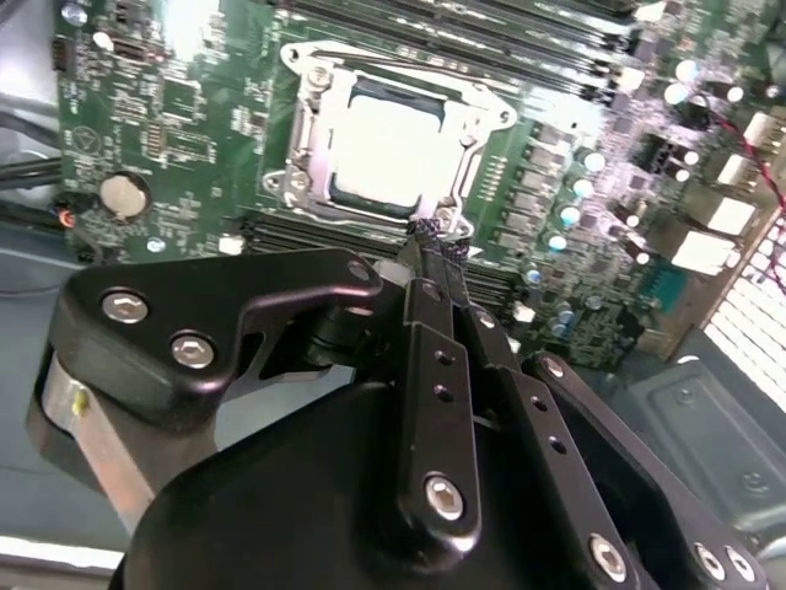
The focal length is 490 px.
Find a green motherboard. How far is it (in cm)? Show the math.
Location: (230, 128)
Opposite edges: (64, 184), (754, 184)
Apparent span = 754 - 64 = 690 px
Actual span ≈ 31.7 cm
Distance = focal length · actual span / apparent span = 490 · 31.7 / 690 = 22.5 cm
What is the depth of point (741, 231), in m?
0.213
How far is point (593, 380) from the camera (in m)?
0.277
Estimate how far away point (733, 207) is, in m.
0.208
